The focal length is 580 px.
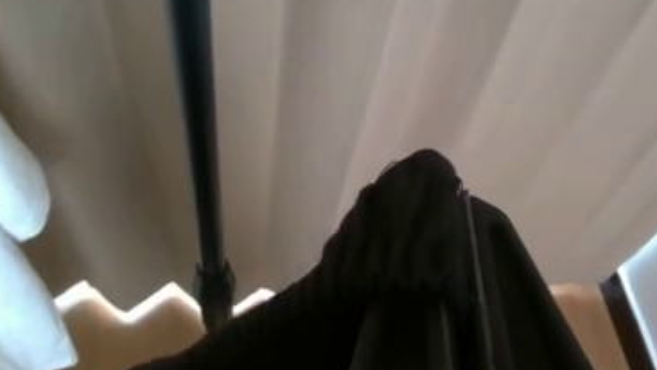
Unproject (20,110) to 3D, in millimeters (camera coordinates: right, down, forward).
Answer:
(-377, -89, 791)

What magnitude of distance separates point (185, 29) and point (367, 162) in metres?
0.76

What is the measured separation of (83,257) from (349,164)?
495mm

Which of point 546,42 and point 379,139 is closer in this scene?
point 546,42

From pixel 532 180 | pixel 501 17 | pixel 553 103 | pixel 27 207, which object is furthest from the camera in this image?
pixel 532 180

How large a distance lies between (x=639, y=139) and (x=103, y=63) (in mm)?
874

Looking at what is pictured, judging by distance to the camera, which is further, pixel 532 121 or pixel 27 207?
pixel 532 121

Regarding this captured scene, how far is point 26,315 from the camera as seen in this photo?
2.505 feet

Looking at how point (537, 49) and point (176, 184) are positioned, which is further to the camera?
point (176, 184)

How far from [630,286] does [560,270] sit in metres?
0.18

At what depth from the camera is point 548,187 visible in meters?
1.11

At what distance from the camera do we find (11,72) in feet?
2.45

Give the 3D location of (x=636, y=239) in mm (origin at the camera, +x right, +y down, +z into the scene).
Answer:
(743, 129, 1321)

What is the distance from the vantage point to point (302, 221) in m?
1.15

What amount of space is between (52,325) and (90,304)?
1.466ft

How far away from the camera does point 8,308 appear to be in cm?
72.3

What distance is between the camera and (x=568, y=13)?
0.77m

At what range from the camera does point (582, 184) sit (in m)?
1.10

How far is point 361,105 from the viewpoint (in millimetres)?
888

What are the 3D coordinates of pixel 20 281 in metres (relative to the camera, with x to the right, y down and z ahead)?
(-0.354, 0.114, 0.720)

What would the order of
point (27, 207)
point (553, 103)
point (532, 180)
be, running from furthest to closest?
point (532, 180) → point (553, 103) → point (27, 207)

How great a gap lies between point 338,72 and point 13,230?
0.44 m

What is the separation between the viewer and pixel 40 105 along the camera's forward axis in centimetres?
80.4
